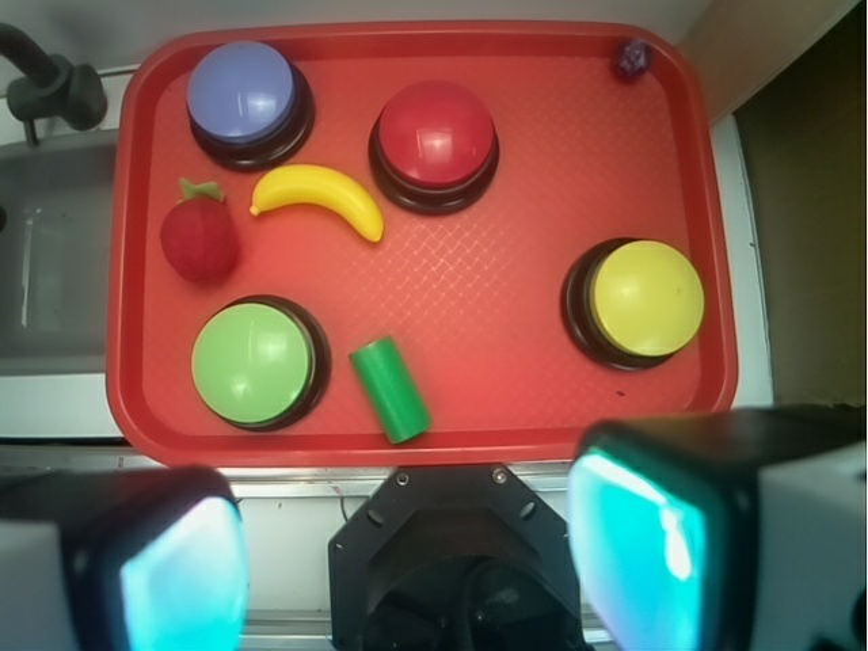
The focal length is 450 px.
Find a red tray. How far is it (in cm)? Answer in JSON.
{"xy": [606, 156], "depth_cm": 31.4}
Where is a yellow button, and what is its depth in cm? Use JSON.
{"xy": [646, 288], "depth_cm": 26.4}
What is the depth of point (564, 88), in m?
0.318
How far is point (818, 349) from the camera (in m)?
0.272
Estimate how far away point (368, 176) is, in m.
0.307
